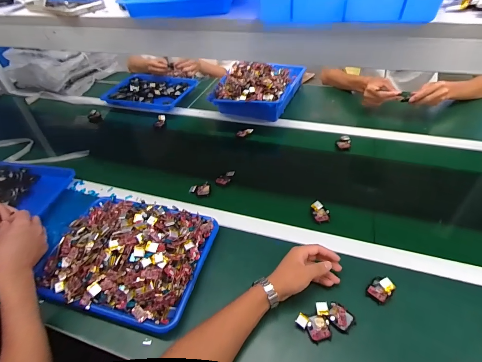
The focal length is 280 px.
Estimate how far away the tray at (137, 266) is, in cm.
58.4
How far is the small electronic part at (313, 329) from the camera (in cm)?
48.3
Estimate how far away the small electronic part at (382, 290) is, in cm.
51.8
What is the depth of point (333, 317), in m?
0.491
